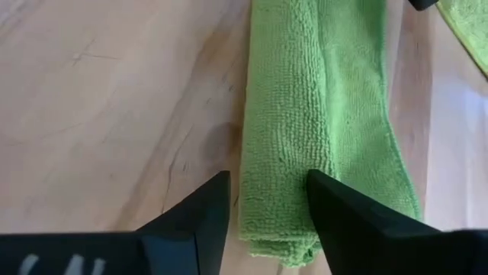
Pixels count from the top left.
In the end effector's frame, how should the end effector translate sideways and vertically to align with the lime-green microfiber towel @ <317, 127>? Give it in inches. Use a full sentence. It's 0.9 inches right and 0.8 inches up in the gripper's frame.
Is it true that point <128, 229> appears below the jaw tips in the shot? Yes.
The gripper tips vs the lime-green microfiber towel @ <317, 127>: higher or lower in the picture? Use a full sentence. The gripper tips are lower in the picture.
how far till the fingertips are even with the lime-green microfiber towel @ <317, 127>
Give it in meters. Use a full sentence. Ignoring sideways offset, the lime-green microfiber towel @ <317, 127> is ahead of the fingertips along the gripper's pointing direction by 0.015 meters.
